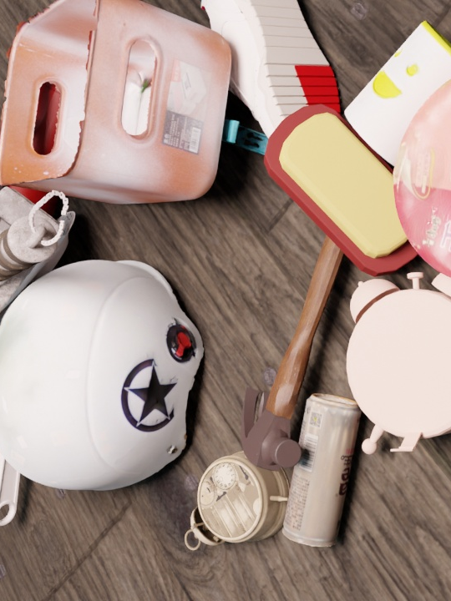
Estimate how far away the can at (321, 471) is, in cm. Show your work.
Endpoints: (335, 395), (307, 545)
True span: about 14.5 cm
Span in the image = sqrt((335 - 307)^2 + (545 - 395)^2) = 153 px
Focal length: about 770 px
Depth = focal length * true span / span in the image = 770 * 14.5 / 153 = 73.0 cm
